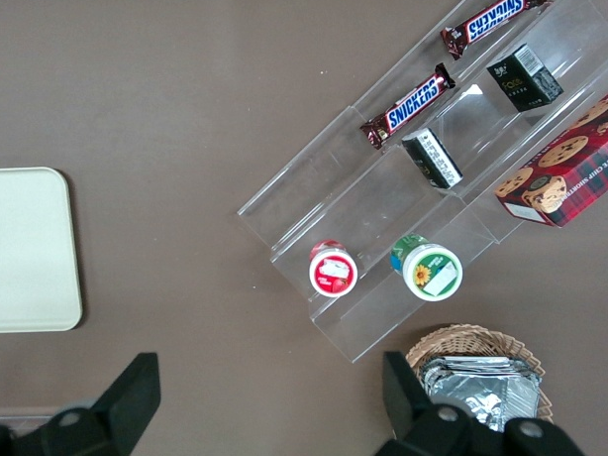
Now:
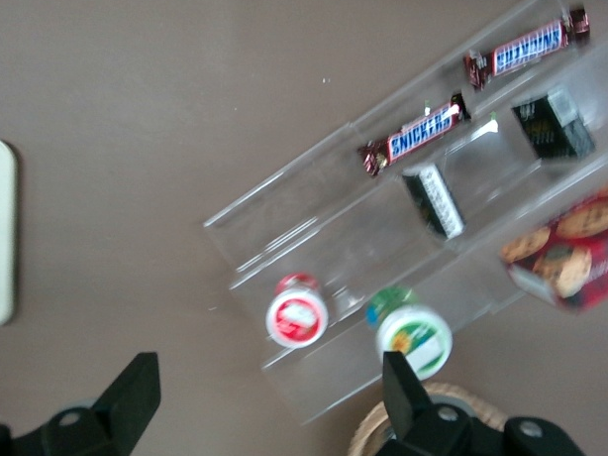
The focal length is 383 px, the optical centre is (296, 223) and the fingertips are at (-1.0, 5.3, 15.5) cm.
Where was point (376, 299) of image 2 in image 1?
[397, 246]
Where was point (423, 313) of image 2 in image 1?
[437, 247]
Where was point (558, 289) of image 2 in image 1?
[544, 207]
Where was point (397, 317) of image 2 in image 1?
[416, 253]
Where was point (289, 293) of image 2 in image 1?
[323, 253]
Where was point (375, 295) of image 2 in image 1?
[395, 244]
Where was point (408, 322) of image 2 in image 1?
[426, 254]
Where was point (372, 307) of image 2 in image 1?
[395, 253]
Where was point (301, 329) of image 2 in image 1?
[339, 280]
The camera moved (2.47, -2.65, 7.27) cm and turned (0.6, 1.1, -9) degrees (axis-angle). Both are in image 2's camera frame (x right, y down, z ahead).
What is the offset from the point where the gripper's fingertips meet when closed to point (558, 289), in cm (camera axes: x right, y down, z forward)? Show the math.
In image 1: (544, 207)
Lens distortion: small
Corrected for the turn = (544, 207) rotated by (-0.6, -1.1, 9) degrees = (533, 249)
Shift in y = 249 − 289 = -40 px
Pixels from centre = 249 − 223 = 26 px
Depth = (focal length × move down − pixels from centre × move ahead) / shift = (383 × (-2.65) − 26 × 7.27) / (-40) = (-1014.95 − 189.02) / (-40) = -1203.97 / (-40) = 30.1 cm
Right of the camera ≈ 20.9 cm
Down from the camera ≈ 5.3 cm
Offset = (right, down, depth) − fingertips = (20.9, 5.3, 30.1) − (-1.0, 5.3, 15.5) = (21.9, 0.0, 14.6) cm
Between the fingers? no
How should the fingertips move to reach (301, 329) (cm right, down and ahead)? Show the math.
In image 1: (339, 280)
Lens distortion: small
Corrected for the turn = (339, 280) rotated by (-0.6, -1.1, 9) degrees = (322, 289)
Shift in y = 289 − 329 = -40 px
Pixels from centre = 289 − 223 = 66 px
Depth = (focal length × move down − pixels from centre × move ahead) / shift = (383 × (-2.65) − 66 × 7.27) / (-40) = (-1014.95 − 479.82) / (-40) = -1494.77 / (-40) = 37.4 cm
Right of the camera = (x − centre x) × depth / focal length = (301 − 296) × 37.4 / 383 = 0.5 cm
Down from the camera = (y − centre y) × depth / focal length = (329 − 223) × 37.4 / 383 = 10.4 cm
Offset = (right, down, depth) − fingertips = (0.5, 10.4, 37.4) − (-1.0, 5.3, 15.5) = (1.5, 5.1, 21.9) cm
Between the fingers? no
